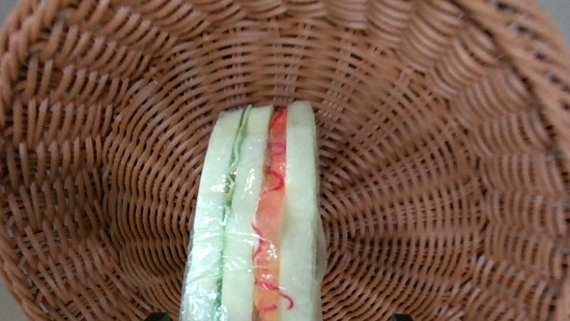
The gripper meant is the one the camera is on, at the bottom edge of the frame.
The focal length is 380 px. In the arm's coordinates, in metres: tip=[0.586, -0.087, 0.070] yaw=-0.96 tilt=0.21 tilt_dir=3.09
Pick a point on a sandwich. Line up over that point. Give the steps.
Sandwich: at (256, 281)
Where the gripper would land: (284, 319)
Error right in the picture ≈ -0.006 m
Error up in the picture ≈ 0.028 m
Picture right, in the arm's axes = (cos(yaw), sin(yaw)) = (cos(-0.96), sin(-0.96)) = (0.574, -0.819)
Picture up, in the arm's axes = (-sin(yaw), cos(yaw)) = (0.819, 0.574)
Move = error right × picture right + error up × picture up = -0.006 × (0.574, -0.819) + 0.028 × (0.819, 0.574) = (0.019, 0.021) m
New position = tip + move = (0.586, -0.087) + (0.019, 0.021) = (0.605, -0.066) m
Length of the move = √(0.019² + 0.021²) = 0.028 m
Already lined up (within 0.02 m)? 0.028 ≥ 0.02, so no
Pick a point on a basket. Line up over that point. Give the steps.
Basket: at (464, 156)
Where the gripper would land: (284, 319)
Error right in the picture ≈ 0.084 m
Error up in the picture ≈ 0.061 m
Picture right, in the arm's axes = (cos(yaw), sin(yaw)) = (cos(-0.96), sin(-0.96)) = (0.574, -0.819)
Picture up, in the arm's axes = (-sin(yaw), cos(yaw)) = (0.819, 0.574)
Move = error right × picture right + error up × picture up = 0.084 × (0.574, -0.819) + 0.061 × (0.819, 0.574) = (0.098, -0.034) m
New position = tip + move = (0.586, -0.087) + (0.098, -0.034) = (0.684, -0.121) m
Length of the move = √(0.098² + (-0.034)²) = 0.104 m
Already lined up (within 0.02 m)? 0.104 ≥ 0.02, so no
